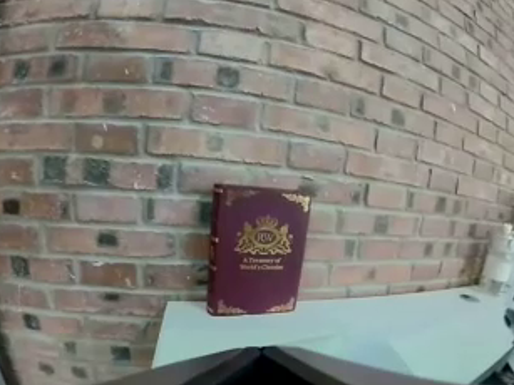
### Check whether the burgundy book measures more than 3 inches from side to side. Return a boolean.
true

